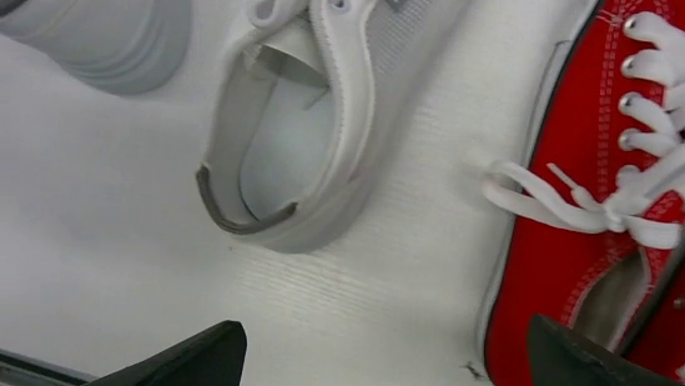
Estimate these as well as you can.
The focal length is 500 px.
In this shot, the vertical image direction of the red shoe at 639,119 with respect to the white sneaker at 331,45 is down.
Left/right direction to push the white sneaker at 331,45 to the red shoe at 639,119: right.
